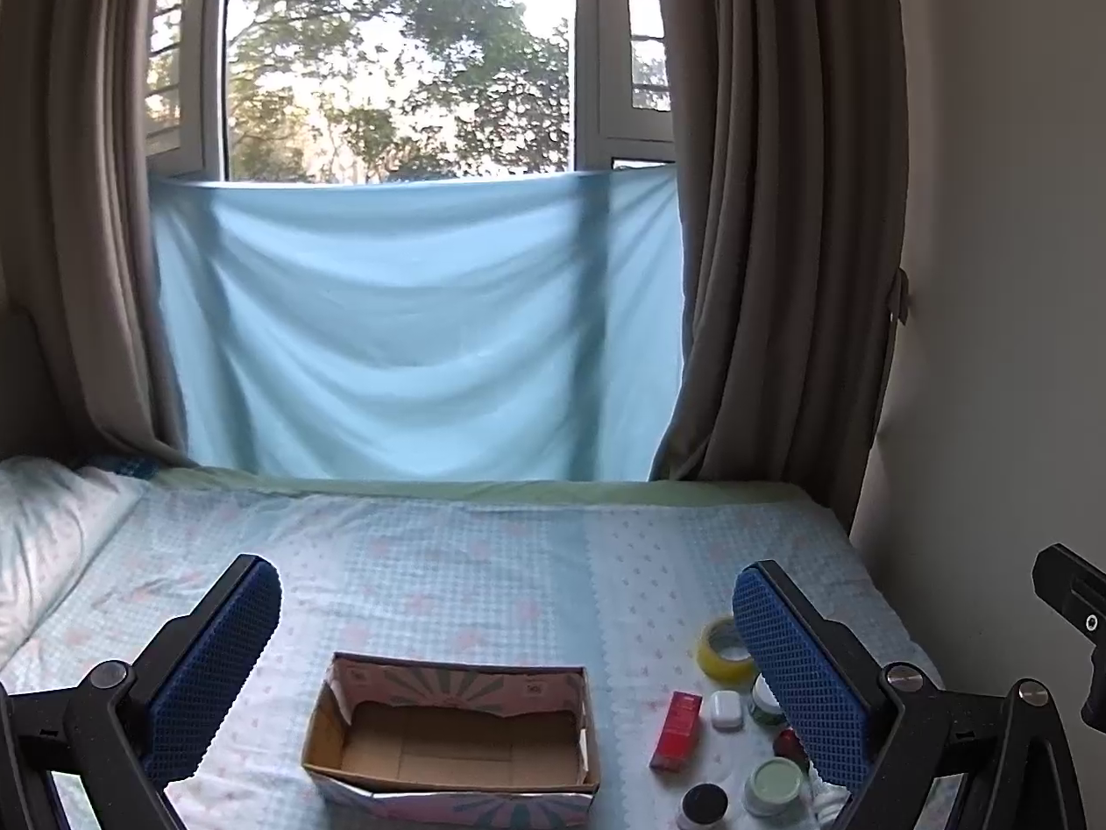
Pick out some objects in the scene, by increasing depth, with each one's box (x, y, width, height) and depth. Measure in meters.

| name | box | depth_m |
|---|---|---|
| green round container | [743, 757, 60, 60] | 0.458 |
| red box | [649, 692, 53, 79] | 0.534 |
| open cardboard box | [301, 653, 298, 177] | 0.579 |
| yellow tape roll | [695, 616, 62, 70] | 0.697 |
| light blue cloth | [151, 167, 532, 313] | 1.215 |

